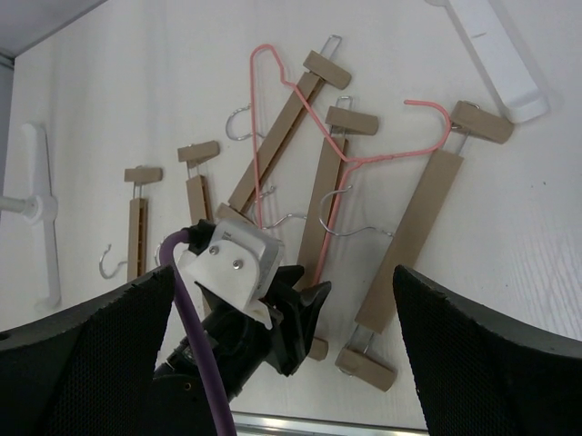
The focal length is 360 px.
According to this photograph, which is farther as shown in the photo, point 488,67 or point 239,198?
point 239,198

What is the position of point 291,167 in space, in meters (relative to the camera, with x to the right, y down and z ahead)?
(0.001, -0.065, 0.432)

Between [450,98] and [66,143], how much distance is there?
661 mm

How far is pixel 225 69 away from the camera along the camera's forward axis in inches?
19.91

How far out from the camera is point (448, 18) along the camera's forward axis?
372mm

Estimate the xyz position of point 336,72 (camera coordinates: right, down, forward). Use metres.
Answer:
(0.052, -0.172, 0.410)

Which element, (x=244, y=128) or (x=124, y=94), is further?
(x=124, y=94)

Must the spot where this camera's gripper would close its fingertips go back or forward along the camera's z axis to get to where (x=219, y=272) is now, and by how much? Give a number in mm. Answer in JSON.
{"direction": "forward", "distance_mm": 67}

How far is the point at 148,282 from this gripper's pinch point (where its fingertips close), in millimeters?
53

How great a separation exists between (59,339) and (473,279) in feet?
1.10

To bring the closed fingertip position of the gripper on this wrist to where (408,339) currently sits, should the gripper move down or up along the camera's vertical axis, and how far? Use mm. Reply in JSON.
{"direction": "down", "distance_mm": 23}

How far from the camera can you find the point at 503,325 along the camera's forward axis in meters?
0.08

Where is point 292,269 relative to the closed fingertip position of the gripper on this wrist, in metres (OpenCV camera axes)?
(0.005, 0.028, 0.212)

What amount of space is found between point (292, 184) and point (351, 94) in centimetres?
12.5

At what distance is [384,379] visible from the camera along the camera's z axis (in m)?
0.34

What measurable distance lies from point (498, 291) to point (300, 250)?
7.66 inches

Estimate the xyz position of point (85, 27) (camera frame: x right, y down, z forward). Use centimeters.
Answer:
(-40.4, -38.2, 69.4)

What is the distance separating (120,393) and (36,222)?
26.21 inches

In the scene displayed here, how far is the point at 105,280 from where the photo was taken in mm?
558

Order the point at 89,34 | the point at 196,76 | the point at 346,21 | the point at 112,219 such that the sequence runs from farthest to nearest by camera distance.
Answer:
1. the point at 89,34
2. the point at 112,219
3. the point at 196,76
4. the point at 346,21

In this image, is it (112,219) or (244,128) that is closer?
(244,128)

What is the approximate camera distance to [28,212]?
24.64 inches

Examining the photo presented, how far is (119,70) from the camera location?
62.2 cm

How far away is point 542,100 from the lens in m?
0.31

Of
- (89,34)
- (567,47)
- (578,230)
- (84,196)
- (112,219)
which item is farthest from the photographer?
(89,34)

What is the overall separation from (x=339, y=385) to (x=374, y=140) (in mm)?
263

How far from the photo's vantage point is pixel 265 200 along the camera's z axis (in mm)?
443
